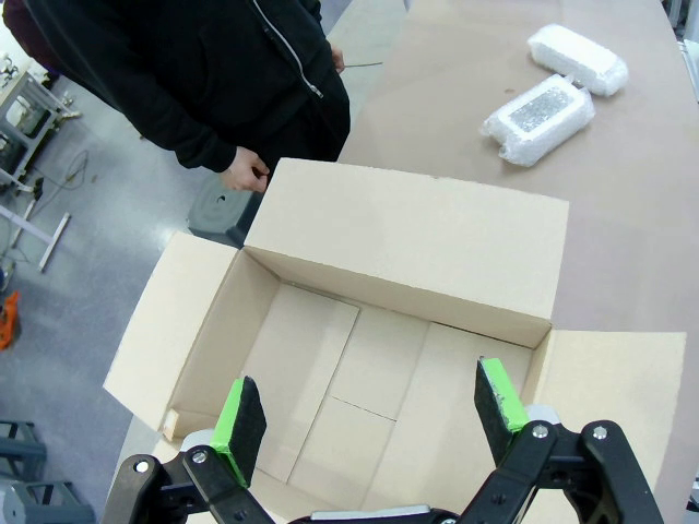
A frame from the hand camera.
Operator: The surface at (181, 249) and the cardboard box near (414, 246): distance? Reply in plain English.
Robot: The vector from the surface at (181, 249) to the cardboard box near (414, 246) has a length of 11.7 inches.
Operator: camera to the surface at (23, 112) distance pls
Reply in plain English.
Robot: The picture puts the surface at (23, 112) at a depth of 135.7 inches.
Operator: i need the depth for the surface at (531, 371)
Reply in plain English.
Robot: The surface at (531, 371) sits 14.4 inches from the camera.
